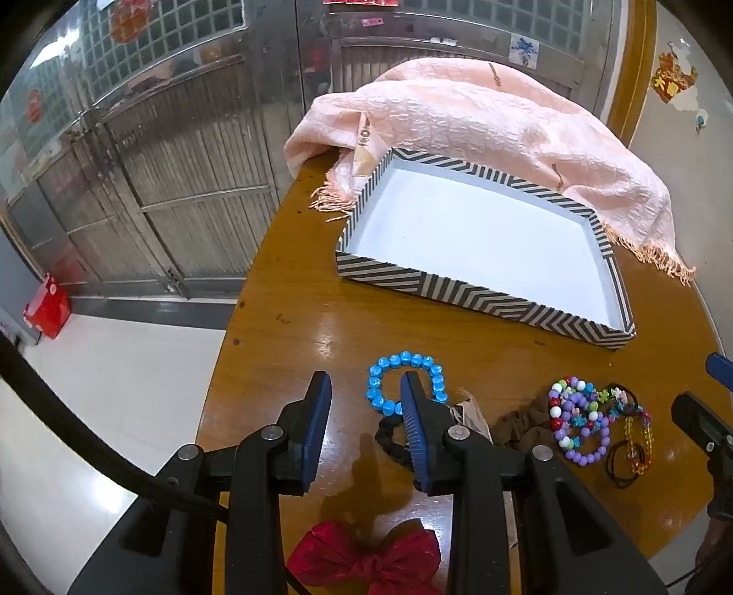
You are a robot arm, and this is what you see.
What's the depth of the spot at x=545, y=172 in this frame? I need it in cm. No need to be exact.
approx. 36 centimeters
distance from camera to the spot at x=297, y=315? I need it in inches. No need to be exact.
approx. 10 inches
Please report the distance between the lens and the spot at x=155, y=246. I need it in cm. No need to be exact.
approx. 97 centimeters
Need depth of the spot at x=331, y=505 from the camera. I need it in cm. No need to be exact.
approx. 16 centimeters
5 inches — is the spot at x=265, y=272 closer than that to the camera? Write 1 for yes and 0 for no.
0
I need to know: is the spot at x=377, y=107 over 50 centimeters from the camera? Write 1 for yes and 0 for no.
0
